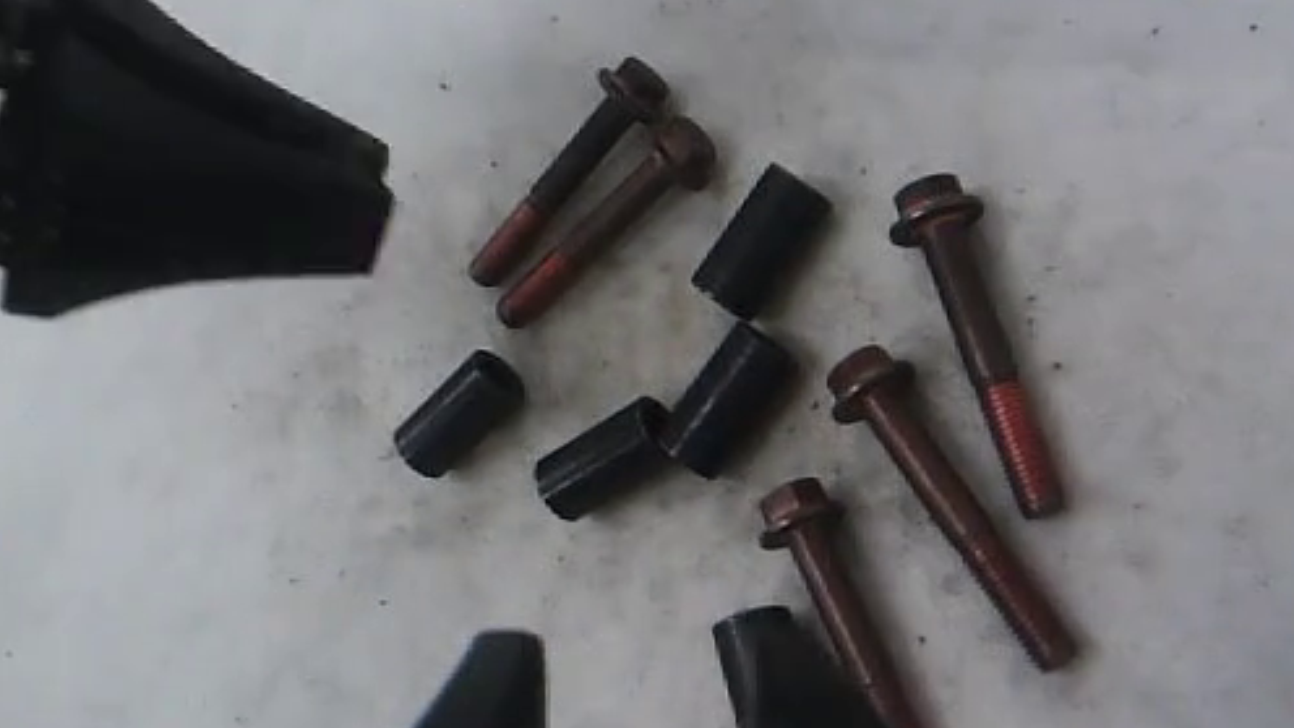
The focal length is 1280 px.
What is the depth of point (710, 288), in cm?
29.3
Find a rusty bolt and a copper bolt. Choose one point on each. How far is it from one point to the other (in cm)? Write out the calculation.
Rusty bolt: at (635, 97), depth ≈ 32.0 cm
Copper bolt: at (797, 515), depth ≈ 26.8 cm
Offset in the image plane ≈ 10.4 cm
Depth offset = 32.0 − 26.8 = 5.2 cm
Total distance = √(offset in the image plane² + depth offset²) = √(10.4² + 5.2²) = 11.6 cm
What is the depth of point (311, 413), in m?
0.381
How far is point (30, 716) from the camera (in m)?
0.425
